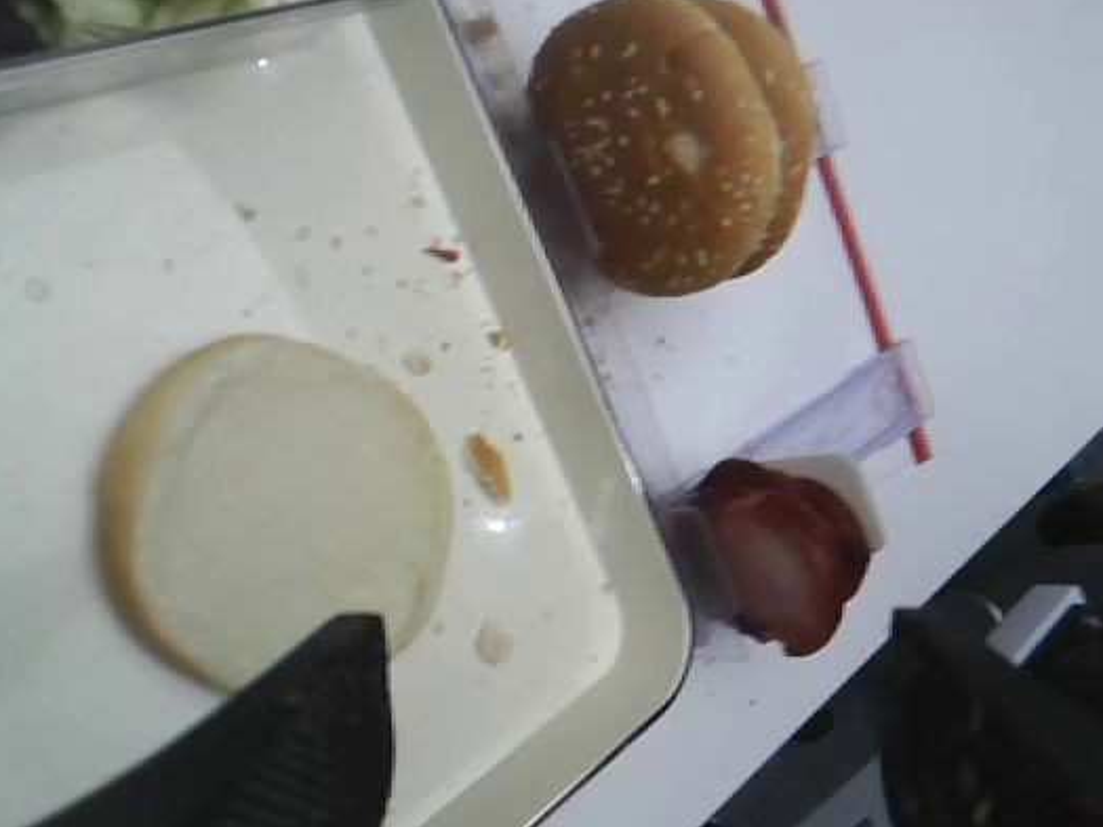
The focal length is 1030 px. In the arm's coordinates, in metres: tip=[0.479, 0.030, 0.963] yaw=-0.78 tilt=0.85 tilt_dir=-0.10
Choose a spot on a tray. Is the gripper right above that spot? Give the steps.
Tray: at (268, 194)
Spot straight below the gripper: (149, 629)
Offset right in the image ≈ 0.024 m
Offset up in the image ≈ 0.112 m
Image right, in the arm's axes = (cos(yaw), sin(yaw)) = (cos(-0.78), sin(-0.78)) = (0.711, -0.703)
Image up, in the arm's axes = (-sin(yaw), cos(yaw)) = (0.703, 0.711)
Move = offset right × image right + offset up × image up = 0.024 × (0.711, -0.703) + 0.112 × (0.703, 0.711) = (0.096, 0.063) m
Target = tip + move = (0.479, 0.030) + (0.096, 0.063) = (0.575, 0.093) m
Length of the move = √(0.096² + 0.063²) = 0.115 m
Lined up (within 0.02 m)? 0.115 ≥ 0.02, so no
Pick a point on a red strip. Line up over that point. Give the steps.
Red strip: at (834, 190)
Spot straight below the gripper: (149, 629)
Offset right in the image ≈ 0.264 m
Offset up in the image ≈ 0.171 m
Image right, in the arm's axes = (cos(yaw), sin(yaw)) = (cos(-0.78), sin(-0.78)) = (0.711, -0.703)
Image up, in the arm's axes = (-sin(yaw), cos(yaw)) = (0.703, 0.711)
Move = offset right × image right + offset up × image up = 0.264 × (0.711, -0.703) + 0.171 × (0.703, 0.711) = (0.308, -0.064) m
Target = tip + move = (0.479, 0.030) + (0.308, -0.064) = (0.787, -0.034) m
Length of the move = √(0.308² + (-0.064)²) = 0.315 m
Lined up before the move (within 0.02 m)? 0.315 ≥ 0.02, so no
